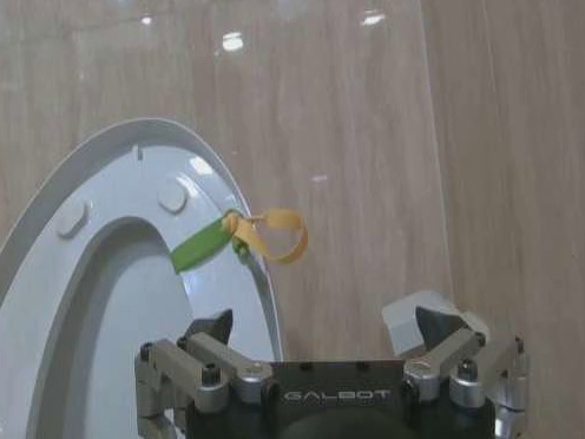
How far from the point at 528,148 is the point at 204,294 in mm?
408

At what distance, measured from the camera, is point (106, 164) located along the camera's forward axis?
0.53 metres

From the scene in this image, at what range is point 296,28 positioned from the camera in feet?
2.39

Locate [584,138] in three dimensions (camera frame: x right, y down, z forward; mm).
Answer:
(286, -59, 356)

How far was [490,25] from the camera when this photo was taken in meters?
0.52

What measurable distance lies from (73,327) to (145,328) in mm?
85

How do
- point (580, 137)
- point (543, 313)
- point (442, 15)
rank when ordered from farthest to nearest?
point (442, 15), point (543, 313), point (580, 137)

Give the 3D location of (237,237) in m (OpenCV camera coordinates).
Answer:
(-0.058, 0.014, 0.417)

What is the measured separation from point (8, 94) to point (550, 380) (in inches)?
39.26

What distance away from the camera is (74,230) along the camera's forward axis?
480 millimetres

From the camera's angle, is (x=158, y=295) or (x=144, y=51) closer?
(x=158, y=295)

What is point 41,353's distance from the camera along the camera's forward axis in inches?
18.03

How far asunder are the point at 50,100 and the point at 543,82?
845 millimetres

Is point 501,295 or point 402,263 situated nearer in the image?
point 501,295

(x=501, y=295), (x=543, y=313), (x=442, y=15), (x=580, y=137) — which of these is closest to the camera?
(x=580, y=137)

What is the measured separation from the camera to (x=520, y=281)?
499 mm

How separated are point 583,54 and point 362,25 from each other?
429 mm

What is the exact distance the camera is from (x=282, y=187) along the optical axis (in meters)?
0.72

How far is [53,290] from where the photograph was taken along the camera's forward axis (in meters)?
0.47

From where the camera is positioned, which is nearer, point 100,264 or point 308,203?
point 100,264

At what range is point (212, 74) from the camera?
2.440 feet

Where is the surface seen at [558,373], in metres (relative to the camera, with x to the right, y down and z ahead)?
(0.314, 0.136, 0.436)

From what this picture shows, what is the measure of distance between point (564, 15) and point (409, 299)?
38.6 centimetres
